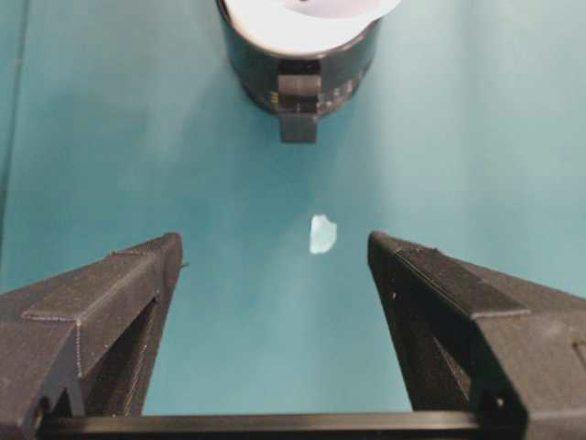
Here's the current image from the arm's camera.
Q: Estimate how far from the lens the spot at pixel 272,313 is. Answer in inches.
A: Close to 10.4 in.
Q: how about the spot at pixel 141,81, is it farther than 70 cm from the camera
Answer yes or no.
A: no
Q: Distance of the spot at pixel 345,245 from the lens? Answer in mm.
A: Estimated at 272 mm.
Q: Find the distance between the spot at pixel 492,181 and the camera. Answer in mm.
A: Looks like 278 mm.
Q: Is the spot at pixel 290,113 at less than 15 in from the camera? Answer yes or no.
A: yes
